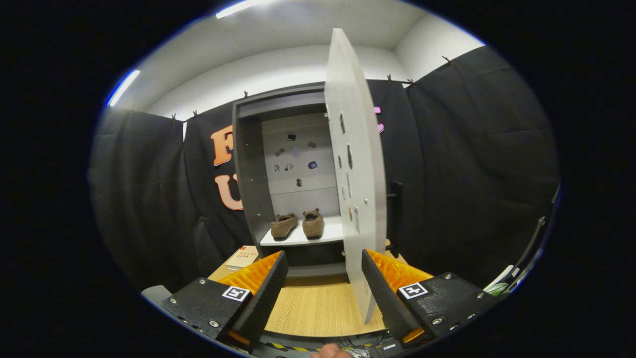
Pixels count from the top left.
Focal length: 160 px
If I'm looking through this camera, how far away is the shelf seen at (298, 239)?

about 560 mm

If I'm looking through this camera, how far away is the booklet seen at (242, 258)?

about 717 mm

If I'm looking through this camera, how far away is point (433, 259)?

about 825 mm

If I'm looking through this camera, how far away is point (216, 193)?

about 967 mm

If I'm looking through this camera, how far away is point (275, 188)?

about 797 mm

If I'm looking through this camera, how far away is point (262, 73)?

about 912 mm

